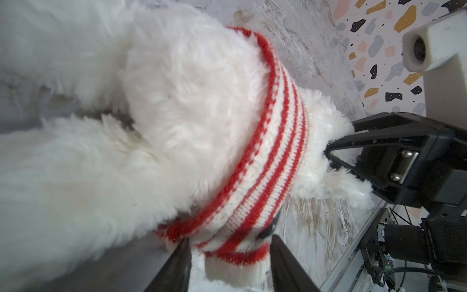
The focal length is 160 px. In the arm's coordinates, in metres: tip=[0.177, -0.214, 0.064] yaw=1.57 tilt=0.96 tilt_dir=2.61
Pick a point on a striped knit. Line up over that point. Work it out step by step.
Striped knit: at (231, 230)
Where the gripper would land: (229, 248)
Gap right in the picture: about -0.007 m
Gap up in the picture: about 0.010 m
Picture right, in the arm's axes = (cos(yaw), sin(yaw)) = (cos(1.57), sin(1.57)) = (0.001, 1.000)
Picture up, in the arm's axes = (-sin(yaw), cos(yaw)) = (-1.000, 0.001)
Move = gap right * picture right + gap up * picture up = -0.007 * (0.001, 1.000) + 0.010 * (-1.000, 0.001) = (-0.010, -0.007) m
Target = tip + move = (0.177, -0.214) + (-0.010, -0.007) = (0.167, -0.221) m
Length of the move = sqrt((-0.010)^2 + (-0.007)^2) = 0.012 m
Already lined up (within 0.02 m)? 0.012 < 0.02, so yes
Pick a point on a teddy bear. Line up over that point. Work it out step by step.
Teddy bear: at (103, 177)
Where the gripper would land: (229, 248)
Gap right in the picture: about -0.064 m
Gap up in the picture: about 0.031 m
Picture right, in the arm's axes = (cos(yaw), sin(yaw)) = (cos(1.57), sin(1.57)) = (0.001, 1.000)
Picture up, in the arm's axes = (-sin(yaw), cos(yaw)) = (-1.000, 0.001)
Move = gap right * picture right + gap up * picture up = -0.064 * (0.001, 1.000) + 0.031 * (-1.000, 0.001) = (-0.031, -0.064) m
Target = tip + move = (0.177, -0.214) + (-0.031, -0.064) = (0.146, -0.278) m
Length of the move = sqrt((-0.031)^2 + (-0.064)^2) = 0.071 m
Already lined up (within 0.02 m)? 0.071 >= 0.02, so no
